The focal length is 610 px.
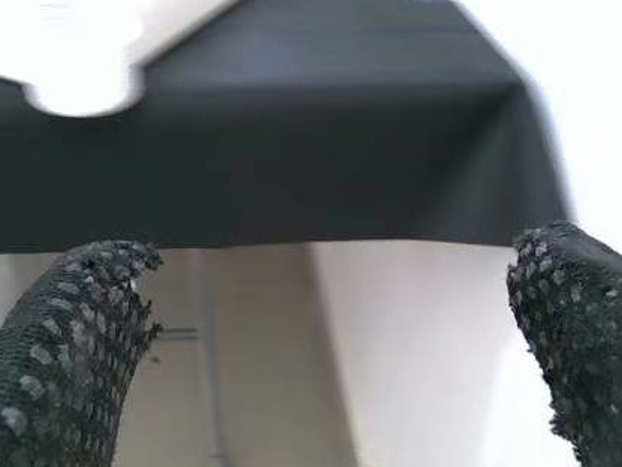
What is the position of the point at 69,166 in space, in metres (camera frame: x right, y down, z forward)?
(-0.127, -0.035, 0.312)

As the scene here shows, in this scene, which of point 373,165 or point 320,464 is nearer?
point 373,165

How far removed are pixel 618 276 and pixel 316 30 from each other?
321mm

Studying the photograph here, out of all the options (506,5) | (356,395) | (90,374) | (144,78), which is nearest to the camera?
(90,374)

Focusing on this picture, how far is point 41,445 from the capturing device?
0.203 feet

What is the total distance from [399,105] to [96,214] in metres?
0.18

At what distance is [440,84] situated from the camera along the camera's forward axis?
34.6 cm

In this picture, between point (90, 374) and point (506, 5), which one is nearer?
point (90, 374)

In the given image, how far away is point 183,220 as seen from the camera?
34.9 cm

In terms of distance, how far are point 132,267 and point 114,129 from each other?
0.23 meters

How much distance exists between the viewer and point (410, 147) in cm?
36.0

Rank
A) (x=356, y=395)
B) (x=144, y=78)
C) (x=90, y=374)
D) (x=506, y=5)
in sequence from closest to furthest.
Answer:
(x=90, y=374) < (x=144, y=78) < (x=506, y=5) < (x=356, y=395)

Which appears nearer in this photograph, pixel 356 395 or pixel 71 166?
pixel 71 166

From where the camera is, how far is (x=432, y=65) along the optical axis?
0.35 meters

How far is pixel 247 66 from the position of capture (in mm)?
326

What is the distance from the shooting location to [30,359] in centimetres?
6.5

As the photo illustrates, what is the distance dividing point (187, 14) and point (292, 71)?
7.0cm

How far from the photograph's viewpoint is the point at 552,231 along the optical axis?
0.10 meters

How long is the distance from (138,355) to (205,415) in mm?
834

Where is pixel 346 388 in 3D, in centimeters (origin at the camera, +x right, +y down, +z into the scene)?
(5.0, 22.2, 88.2)

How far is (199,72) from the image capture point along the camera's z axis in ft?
1.03

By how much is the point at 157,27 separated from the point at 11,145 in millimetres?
96

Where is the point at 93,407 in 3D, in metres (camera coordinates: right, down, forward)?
(-0.027, 0.021, 0.074)
